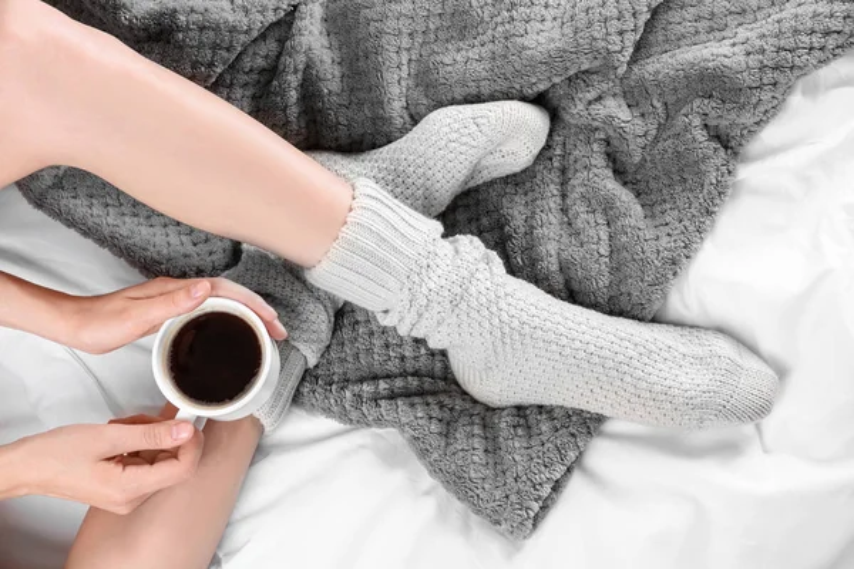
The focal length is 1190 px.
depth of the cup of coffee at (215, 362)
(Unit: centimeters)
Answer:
~86.2 cm
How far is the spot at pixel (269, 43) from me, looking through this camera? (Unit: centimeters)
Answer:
~95.5 cm
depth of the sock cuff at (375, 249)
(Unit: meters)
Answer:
~0.854 m
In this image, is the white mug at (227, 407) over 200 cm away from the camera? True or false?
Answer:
False
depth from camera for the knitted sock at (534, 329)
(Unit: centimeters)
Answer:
~88.3 cm
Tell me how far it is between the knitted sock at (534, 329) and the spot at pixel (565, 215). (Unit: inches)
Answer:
~4.6 in
